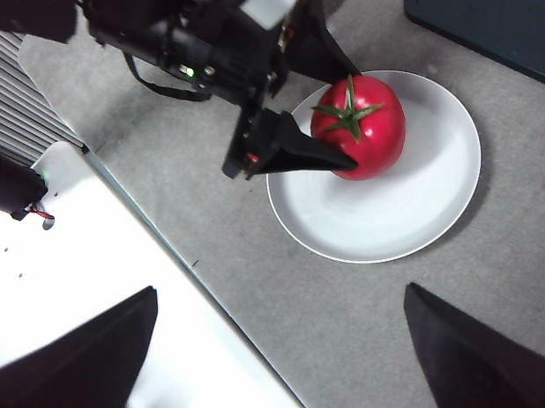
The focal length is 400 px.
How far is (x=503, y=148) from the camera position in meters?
0.325

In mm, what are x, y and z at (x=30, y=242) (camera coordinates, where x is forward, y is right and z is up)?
(502, -300, -48)

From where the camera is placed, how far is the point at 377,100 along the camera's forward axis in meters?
0.300

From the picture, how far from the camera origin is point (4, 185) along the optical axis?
47.6cm

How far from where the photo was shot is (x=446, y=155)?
0.337 metres

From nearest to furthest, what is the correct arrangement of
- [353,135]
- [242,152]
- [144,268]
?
[242,152], [353,135], [144,268]

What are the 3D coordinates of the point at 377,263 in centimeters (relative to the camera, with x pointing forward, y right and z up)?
(33.4, 8.9, -5.1)

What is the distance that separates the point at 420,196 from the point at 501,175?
0.064 metres

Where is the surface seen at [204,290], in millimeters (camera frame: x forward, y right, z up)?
(398, -68, -86)

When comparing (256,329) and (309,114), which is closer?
(256,329)

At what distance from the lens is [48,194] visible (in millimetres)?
518

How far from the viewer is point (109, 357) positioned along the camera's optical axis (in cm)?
9.5

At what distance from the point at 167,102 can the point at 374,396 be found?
0.395 meters

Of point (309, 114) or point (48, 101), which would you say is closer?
point (309, 114)

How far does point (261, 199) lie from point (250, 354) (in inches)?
5.72

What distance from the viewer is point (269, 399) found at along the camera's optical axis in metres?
0.331

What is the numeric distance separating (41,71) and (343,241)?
562 mm

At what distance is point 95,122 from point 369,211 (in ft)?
1.280

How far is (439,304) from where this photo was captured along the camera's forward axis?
0.343 feet

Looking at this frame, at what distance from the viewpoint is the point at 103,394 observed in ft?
0.308

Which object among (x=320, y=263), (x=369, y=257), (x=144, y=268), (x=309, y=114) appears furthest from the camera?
(x=144, y=268)

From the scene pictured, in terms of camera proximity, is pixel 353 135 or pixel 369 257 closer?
pixel 353 135
